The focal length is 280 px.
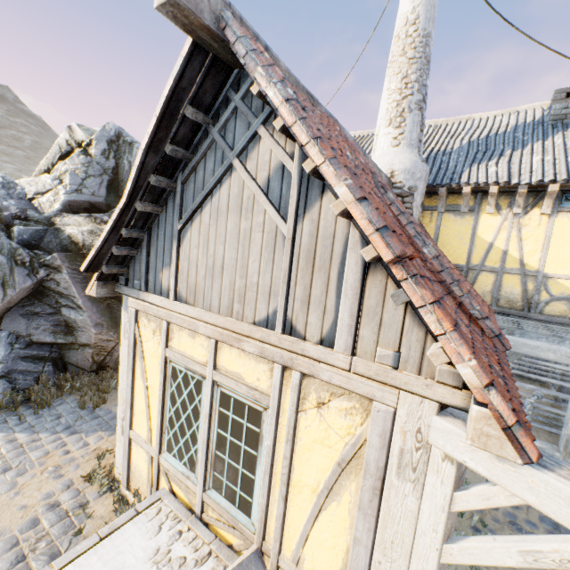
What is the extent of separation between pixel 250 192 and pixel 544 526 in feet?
22.1

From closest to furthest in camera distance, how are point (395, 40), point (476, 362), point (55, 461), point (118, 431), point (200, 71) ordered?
point (476, 362) < point (200, 71) < point (118, 431) < point (55, 461) < point (395, 40)

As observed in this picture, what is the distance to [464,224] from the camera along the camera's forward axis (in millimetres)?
7152

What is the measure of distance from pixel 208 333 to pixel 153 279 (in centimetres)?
128

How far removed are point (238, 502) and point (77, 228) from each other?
25.5 feet

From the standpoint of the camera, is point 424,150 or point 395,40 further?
point 424,150

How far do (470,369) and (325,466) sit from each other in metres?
1.46

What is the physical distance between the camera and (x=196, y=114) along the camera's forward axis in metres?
2.80

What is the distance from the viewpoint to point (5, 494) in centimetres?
407

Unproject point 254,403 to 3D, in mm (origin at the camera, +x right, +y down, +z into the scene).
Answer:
(-300, 1160, 2781)

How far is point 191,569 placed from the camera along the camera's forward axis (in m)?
2.74

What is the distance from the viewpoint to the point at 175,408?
11.5ft

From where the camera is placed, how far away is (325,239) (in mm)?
2318

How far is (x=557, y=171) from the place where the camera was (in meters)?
5.97

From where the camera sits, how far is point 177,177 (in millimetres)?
3312

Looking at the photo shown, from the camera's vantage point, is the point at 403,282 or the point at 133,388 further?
the point at 133,388

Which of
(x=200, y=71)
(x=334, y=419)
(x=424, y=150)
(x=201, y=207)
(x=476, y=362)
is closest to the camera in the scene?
(x=476, y=362)

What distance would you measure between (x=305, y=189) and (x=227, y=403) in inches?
89.3

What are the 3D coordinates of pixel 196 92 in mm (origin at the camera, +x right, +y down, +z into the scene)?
(-845, -1839, 2719)

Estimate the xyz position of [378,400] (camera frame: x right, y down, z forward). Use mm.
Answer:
(669, 829, 2049)

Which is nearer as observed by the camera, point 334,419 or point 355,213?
point 355,213

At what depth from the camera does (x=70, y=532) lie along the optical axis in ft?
12.0

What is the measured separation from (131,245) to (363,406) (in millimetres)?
3461
